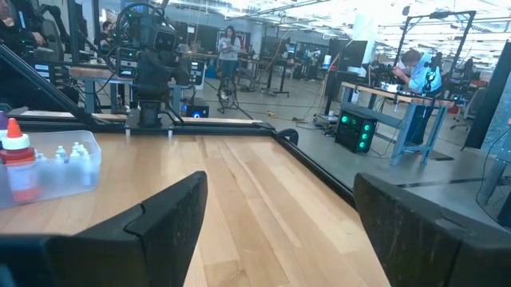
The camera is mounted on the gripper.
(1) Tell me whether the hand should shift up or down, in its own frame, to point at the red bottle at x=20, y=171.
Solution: Down.
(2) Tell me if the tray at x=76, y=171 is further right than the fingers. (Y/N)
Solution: N.
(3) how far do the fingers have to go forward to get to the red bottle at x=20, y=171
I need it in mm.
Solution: 216 mm.
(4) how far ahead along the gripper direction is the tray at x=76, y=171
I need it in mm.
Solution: 256 mm.
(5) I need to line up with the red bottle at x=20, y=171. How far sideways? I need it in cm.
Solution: Left 33.0 cm.
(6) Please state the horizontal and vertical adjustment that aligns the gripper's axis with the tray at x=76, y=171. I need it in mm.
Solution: Left 284 mm, down 122 mm.
